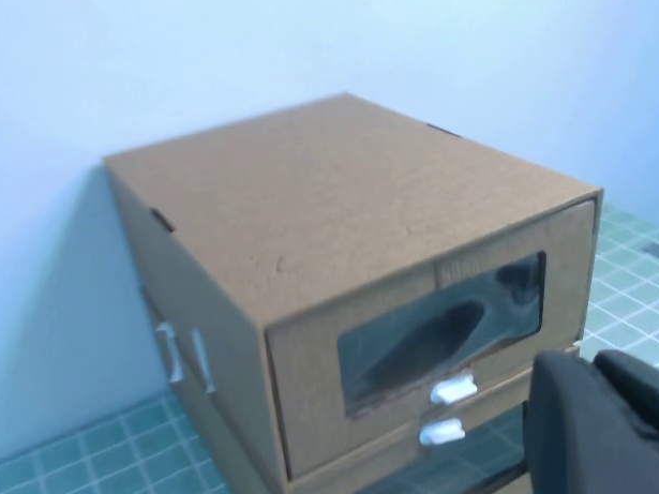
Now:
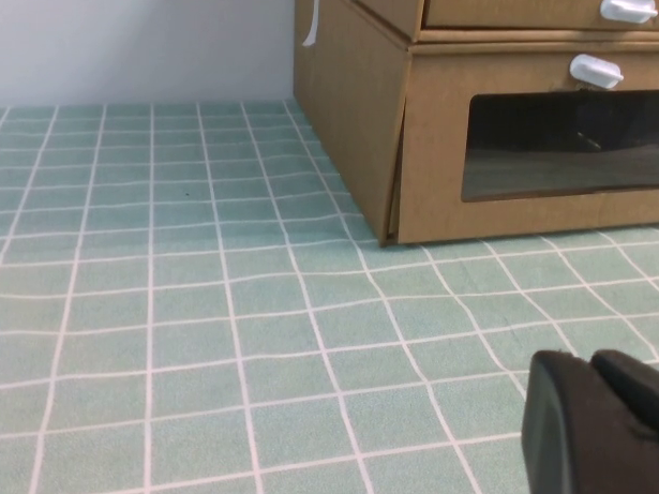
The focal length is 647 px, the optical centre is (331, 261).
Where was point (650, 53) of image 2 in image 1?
[480, 398]
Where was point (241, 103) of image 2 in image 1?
[122, 418]
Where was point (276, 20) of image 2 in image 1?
[138, 332]
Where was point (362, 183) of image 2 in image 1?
out of view
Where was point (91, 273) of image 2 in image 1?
out of view
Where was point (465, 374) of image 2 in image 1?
out of view
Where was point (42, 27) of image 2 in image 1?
out of view
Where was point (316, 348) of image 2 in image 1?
out of view
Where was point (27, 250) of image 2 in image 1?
out of view
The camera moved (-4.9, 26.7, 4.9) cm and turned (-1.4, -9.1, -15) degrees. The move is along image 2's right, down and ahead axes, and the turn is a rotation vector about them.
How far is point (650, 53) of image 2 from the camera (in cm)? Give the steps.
Same point in image 1: (480, 398)
Lens distortion: small
Without the rotation = (480, 398) rotated by (1.4, 9.1, 15) degrees = (550, 437)
Shift in y = 437 - 53 = 384 px
Pixels from centre = 437 - 261 = 176 px
Depth = (focal length · move down - pixels from centre · move ahead) / shift = (647 · 26.7 - 176 · 4.9) / 384 = (17274.9 - 862.4) / 384 = 16412.5 / 384 = 42.7 cm
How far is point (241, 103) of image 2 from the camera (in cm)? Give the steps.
Same point in image 1: (122, 418)
Lens distortion: small
Without the rotation = (122, 418) rotated by (1.4, 9.1, 15) degrees = (201, 352)
Shift in y = 352 - 103 = 249 px
Pixels from centre = 352 - 261 = 91 px
Depth = (focal length · move down - pixels from centre · move ahead) / shift = (647 · 26.7 - 91 · 4.9) / 249 = (17274.9 - 445.9) / 249 = 16829 / 249 = 67.6 cm
